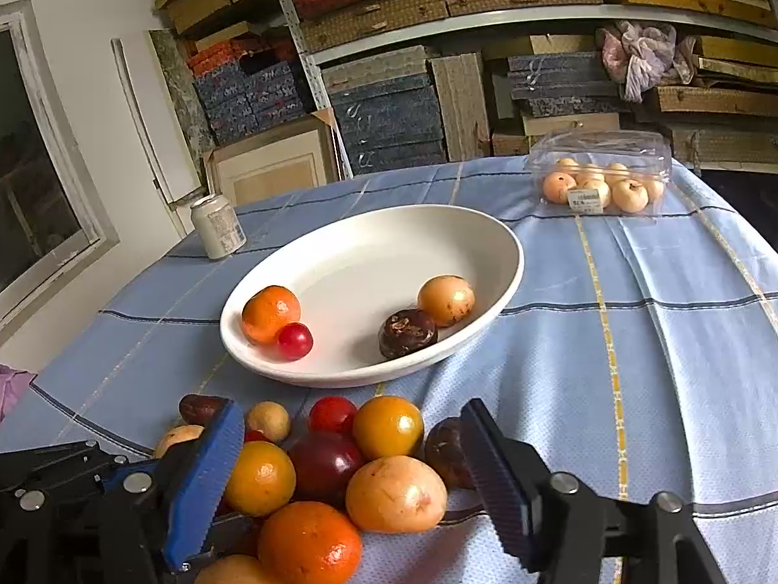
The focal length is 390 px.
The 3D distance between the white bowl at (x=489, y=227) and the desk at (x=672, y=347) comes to 19.1cm.
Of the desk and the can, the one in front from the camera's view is the desk.
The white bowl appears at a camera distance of 32.8cm.
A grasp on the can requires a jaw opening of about 6.4cm.
